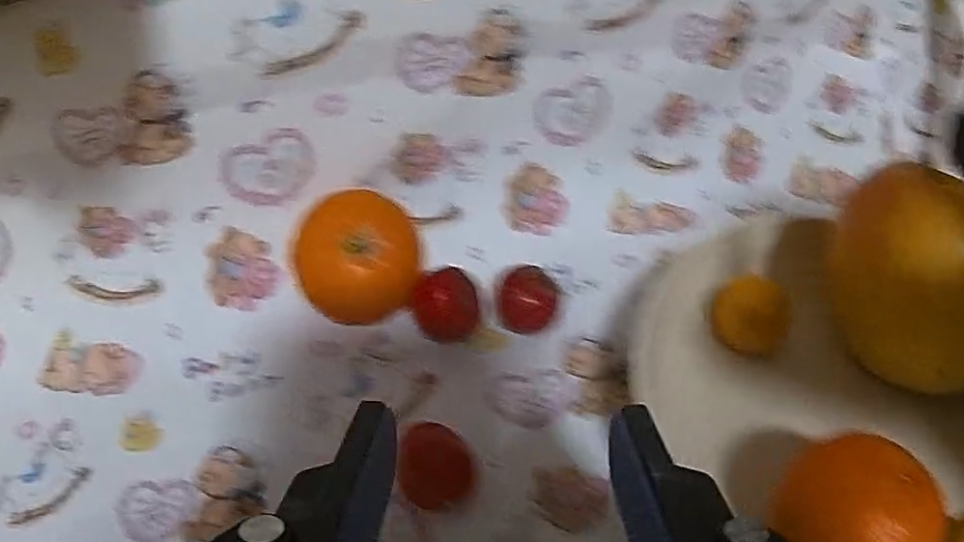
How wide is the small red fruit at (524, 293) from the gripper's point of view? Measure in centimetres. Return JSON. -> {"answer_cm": 2.3}
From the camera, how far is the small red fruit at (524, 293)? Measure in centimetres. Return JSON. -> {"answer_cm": 21.3}
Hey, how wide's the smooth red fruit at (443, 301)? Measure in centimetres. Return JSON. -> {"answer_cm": 2.4}
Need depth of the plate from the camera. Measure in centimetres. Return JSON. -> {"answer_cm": 18.1}
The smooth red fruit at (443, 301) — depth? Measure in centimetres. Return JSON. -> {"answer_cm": 20.6}
